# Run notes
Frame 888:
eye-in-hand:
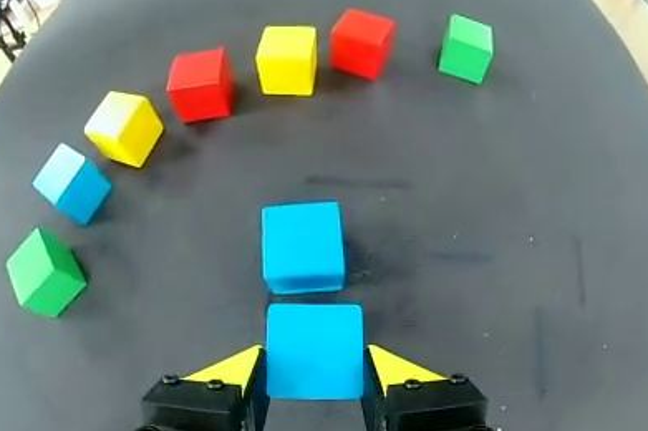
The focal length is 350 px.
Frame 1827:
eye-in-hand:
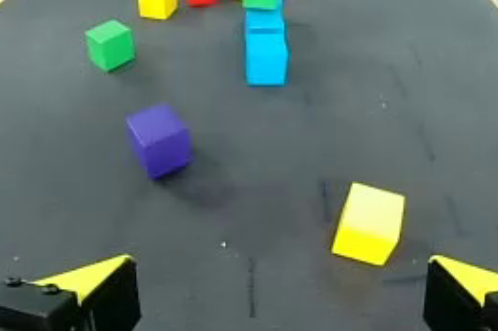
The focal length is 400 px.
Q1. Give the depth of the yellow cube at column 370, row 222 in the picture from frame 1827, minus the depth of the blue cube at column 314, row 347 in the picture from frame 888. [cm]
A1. 9.7cm.

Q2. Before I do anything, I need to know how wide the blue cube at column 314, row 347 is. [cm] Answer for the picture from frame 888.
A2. 2.8cm.

